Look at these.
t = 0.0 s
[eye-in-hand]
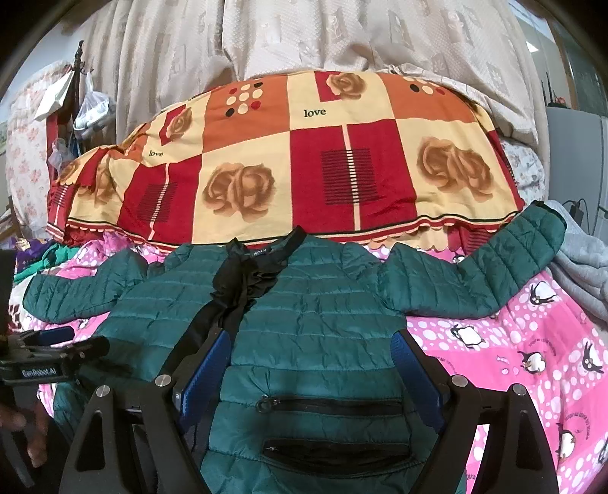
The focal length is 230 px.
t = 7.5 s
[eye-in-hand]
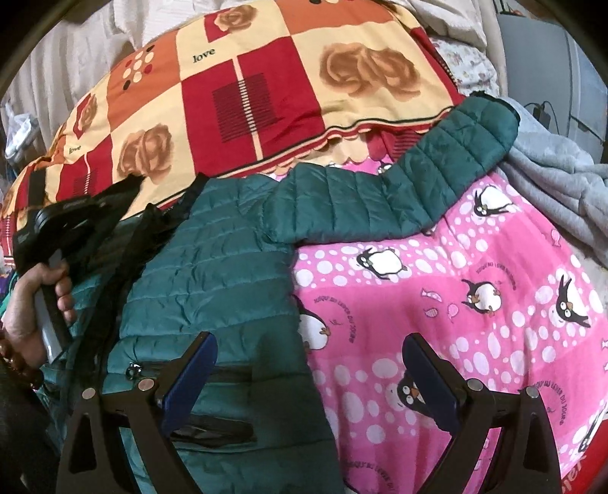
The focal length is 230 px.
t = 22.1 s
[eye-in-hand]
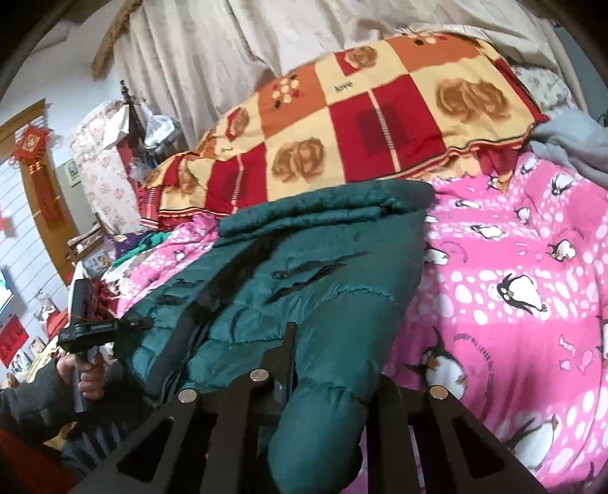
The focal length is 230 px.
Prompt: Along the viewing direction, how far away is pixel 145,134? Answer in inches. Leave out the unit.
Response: 41.6

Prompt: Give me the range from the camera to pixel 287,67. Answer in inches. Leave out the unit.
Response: 27.6

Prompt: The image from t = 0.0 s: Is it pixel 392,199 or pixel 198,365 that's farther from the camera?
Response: pixel 392,199

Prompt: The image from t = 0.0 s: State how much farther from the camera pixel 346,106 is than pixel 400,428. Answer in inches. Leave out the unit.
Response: 13.3

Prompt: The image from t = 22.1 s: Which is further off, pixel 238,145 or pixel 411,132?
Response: pixel 238,145

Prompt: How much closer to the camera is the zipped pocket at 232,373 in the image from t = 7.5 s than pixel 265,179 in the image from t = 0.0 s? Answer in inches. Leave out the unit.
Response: 14.5

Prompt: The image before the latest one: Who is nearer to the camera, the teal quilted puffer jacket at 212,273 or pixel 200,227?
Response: teal quilted puffer jacket at 212,273

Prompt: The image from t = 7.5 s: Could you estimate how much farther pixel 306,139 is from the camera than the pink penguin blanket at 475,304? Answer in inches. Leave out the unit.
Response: 7.6

